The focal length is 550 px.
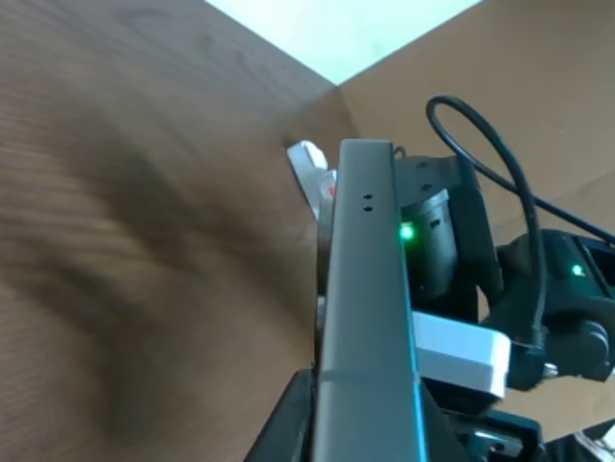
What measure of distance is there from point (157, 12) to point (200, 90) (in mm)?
91

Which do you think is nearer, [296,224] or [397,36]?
[296,224]

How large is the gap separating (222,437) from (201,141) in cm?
28.1

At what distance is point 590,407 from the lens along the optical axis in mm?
923

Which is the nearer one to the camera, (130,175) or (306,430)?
(306,430)

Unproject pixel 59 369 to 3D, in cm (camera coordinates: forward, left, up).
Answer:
(30.6, 12.7, -7.2)

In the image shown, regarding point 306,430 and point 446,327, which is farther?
point 446,327

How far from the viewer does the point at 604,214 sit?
0.872 metres

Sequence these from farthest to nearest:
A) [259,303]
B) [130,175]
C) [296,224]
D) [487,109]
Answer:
1. [487,109]
2. [296,224]
3. [259,303]
4. [130,175]

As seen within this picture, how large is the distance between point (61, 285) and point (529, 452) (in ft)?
0.861

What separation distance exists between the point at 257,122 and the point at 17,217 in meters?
0.406

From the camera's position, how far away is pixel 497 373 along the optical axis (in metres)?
0.189

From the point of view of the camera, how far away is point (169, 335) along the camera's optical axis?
0.388 metres

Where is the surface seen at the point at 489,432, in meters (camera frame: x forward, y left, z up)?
(0.237, -0.080, -0.089)

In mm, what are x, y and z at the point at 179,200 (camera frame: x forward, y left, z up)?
(471, 104, 26)

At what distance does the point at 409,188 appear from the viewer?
0.277m

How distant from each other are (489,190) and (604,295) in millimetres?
701

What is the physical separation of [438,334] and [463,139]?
33.39 inches

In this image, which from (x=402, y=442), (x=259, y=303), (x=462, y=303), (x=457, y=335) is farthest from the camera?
(x=259, y=303)

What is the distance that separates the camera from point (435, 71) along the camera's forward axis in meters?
1.023

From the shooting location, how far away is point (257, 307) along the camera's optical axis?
19.80 inches

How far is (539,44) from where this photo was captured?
3.049ft

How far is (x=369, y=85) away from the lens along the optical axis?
109.2 cm
